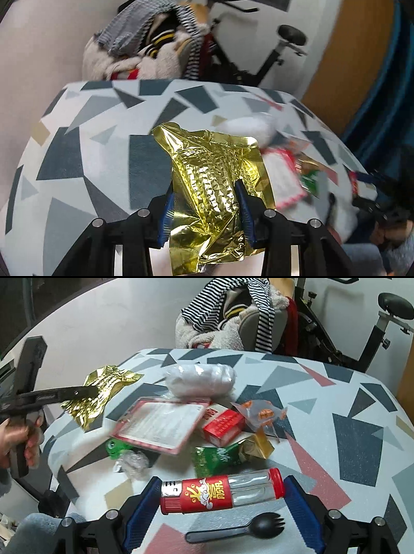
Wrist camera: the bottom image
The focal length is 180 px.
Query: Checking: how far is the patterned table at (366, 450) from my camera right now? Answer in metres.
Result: 0.208m
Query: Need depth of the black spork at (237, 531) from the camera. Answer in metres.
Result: 0.160m
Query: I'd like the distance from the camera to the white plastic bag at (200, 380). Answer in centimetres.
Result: 25.6cm
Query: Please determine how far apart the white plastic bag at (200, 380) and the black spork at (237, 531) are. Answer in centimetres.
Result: 21.0cm
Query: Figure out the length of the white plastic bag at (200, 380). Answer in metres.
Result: 0.109m
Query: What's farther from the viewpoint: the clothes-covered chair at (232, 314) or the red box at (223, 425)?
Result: the clothes-covered chair
